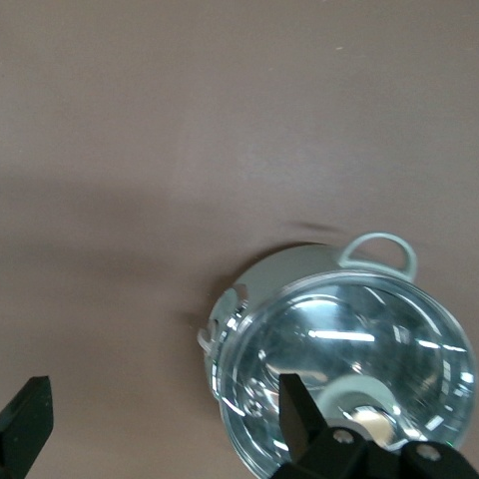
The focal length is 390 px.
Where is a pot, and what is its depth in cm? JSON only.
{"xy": [343, 364], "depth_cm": 43.6}
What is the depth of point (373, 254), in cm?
47.2
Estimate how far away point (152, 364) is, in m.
0.507
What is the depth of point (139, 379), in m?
0.511
